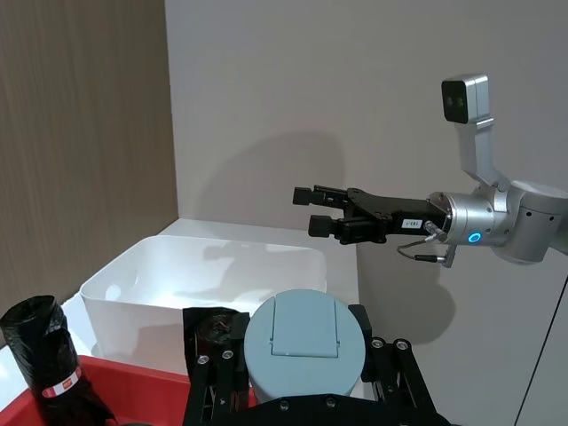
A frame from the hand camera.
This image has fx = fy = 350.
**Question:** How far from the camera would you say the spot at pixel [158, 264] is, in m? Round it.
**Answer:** 0.59 m.

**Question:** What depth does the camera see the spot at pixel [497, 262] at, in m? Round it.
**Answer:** 0.89 m.

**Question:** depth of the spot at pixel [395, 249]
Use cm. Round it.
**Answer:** 91 cm.

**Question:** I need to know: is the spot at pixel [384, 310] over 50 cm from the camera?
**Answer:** Yep.

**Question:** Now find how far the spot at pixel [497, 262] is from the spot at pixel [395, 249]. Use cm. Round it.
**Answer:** 26 cm.

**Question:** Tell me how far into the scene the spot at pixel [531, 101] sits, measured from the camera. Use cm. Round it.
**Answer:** 79 cm.

